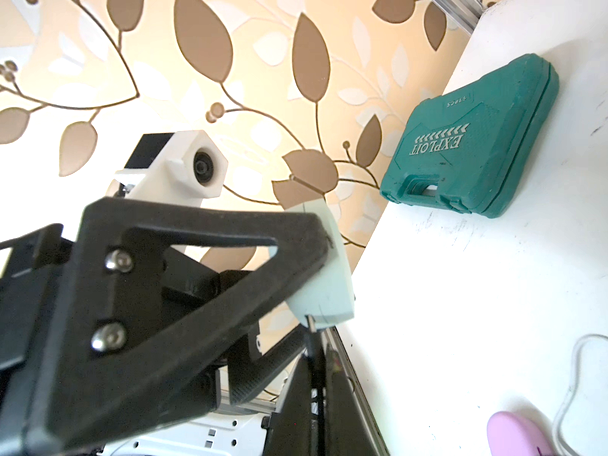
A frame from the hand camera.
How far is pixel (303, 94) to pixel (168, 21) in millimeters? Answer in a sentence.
The distance is about 266mm.
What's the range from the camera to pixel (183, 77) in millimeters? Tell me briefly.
Estimated at 489mm.
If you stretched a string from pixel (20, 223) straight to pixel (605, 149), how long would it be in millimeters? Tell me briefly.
Roughly 873mm in a straight line.
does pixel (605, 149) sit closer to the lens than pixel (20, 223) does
yes
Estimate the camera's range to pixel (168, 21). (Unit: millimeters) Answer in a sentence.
That's 463mm.
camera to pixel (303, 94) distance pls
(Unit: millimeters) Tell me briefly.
Depth: 533mm.
